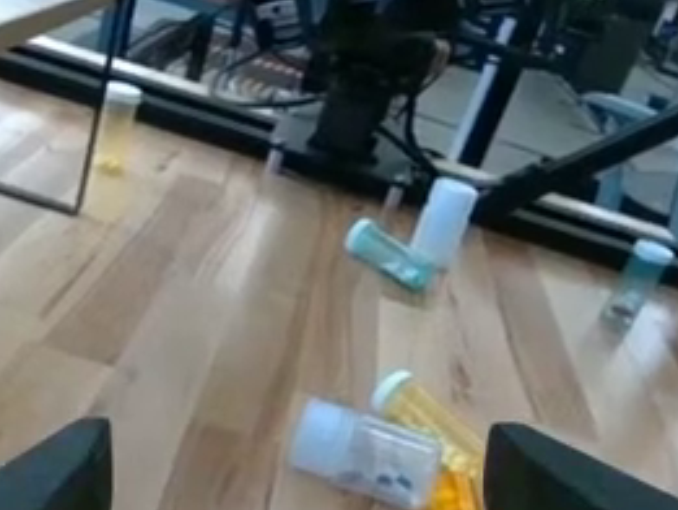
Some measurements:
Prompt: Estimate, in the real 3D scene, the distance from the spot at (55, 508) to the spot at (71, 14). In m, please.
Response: About 0.375 metres.

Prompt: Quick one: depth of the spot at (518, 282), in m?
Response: About 0.666 metres.

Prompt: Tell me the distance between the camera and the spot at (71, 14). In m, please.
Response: About 0.407 metres.

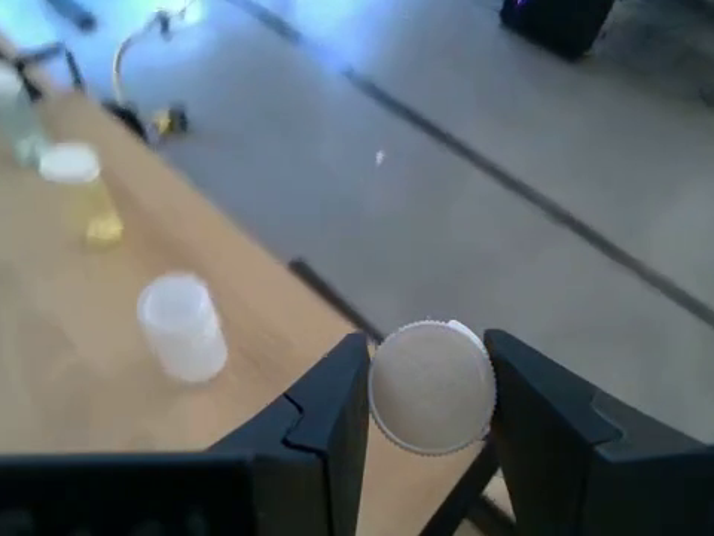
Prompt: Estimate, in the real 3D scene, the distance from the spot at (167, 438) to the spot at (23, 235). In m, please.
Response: About 0.158 metres.

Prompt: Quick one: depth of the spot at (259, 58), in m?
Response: About 2.072 metres.

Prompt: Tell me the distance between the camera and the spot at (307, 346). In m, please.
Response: About 0.282 metres.

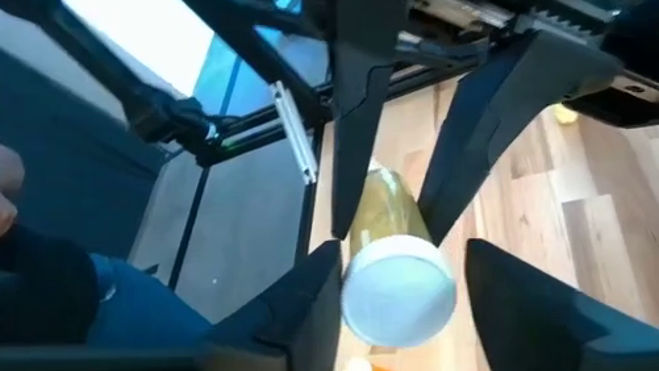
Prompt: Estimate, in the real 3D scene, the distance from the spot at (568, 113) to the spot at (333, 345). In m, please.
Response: About 0.442 metres.

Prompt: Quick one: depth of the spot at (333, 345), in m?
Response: About 0.092 metres.

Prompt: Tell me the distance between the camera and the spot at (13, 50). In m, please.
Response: About 2.149 metres.

